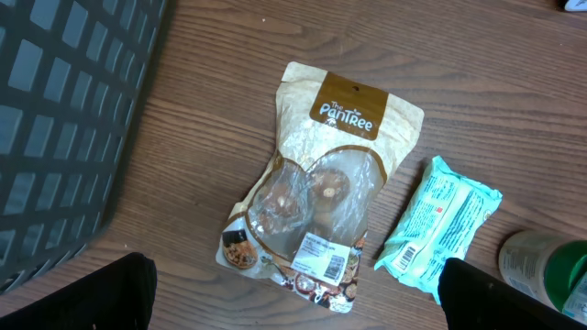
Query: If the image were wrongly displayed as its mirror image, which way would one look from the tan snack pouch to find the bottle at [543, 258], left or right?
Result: left
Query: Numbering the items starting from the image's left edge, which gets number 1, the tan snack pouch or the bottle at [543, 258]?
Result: the tan snack pouch
